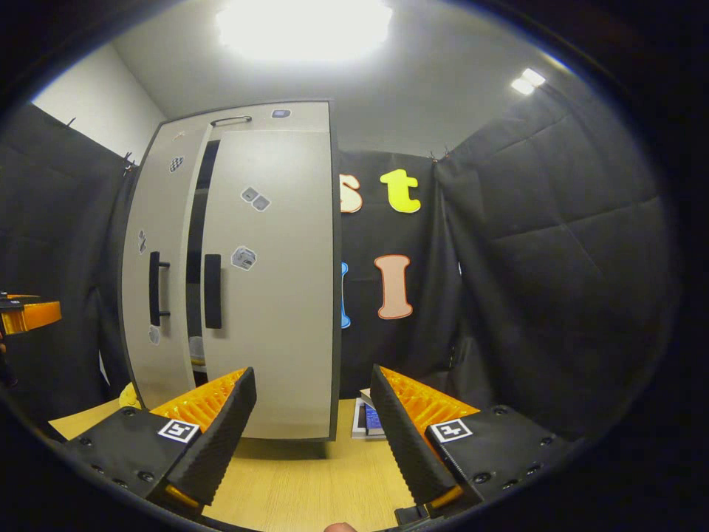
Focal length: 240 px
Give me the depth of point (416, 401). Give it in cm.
10.0 cm

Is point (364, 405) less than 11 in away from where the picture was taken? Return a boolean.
False

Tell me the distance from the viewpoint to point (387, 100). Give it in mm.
1155 mm

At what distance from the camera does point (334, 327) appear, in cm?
41.2 cm

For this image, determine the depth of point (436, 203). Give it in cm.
116.4 cm

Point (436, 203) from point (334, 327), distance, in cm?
101.7 cm

